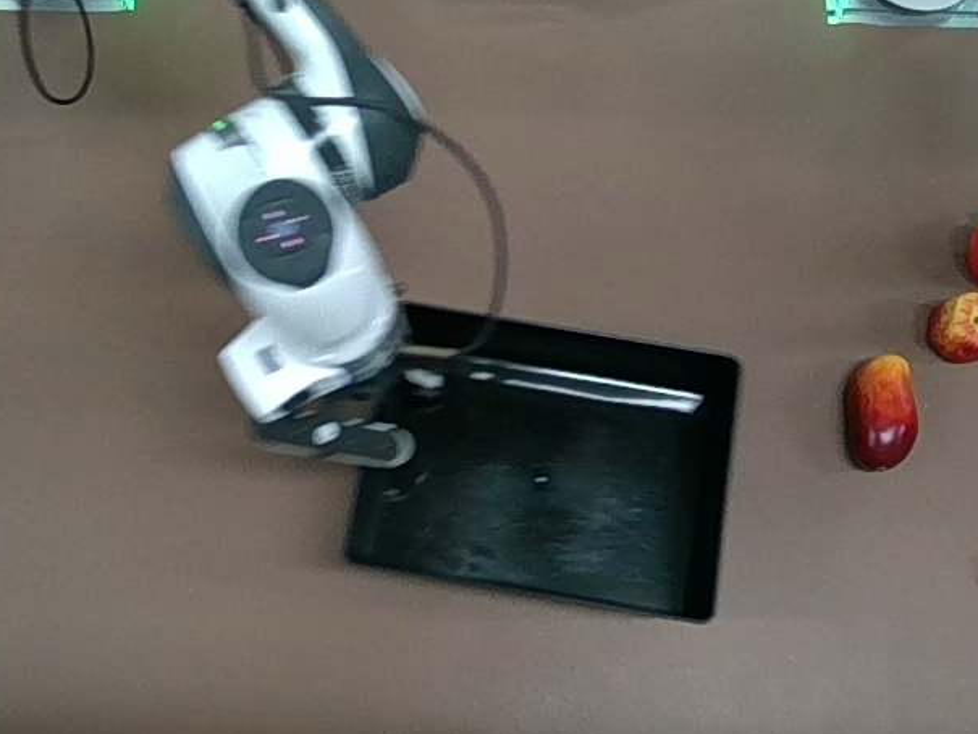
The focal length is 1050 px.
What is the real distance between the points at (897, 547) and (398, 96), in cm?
68.7
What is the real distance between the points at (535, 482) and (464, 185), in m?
0.365
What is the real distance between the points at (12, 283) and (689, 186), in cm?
75.2
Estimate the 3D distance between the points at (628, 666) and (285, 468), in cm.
39.2
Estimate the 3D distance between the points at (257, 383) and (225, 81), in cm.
59.7
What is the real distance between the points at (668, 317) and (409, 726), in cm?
49.6
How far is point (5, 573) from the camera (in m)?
1.043
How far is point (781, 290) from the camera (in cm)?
114.1
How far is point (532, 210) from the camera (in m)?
1.172
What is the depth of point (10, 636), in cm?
102.3
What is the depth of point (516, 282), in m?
1.144
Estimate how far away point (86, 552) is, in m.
1.049
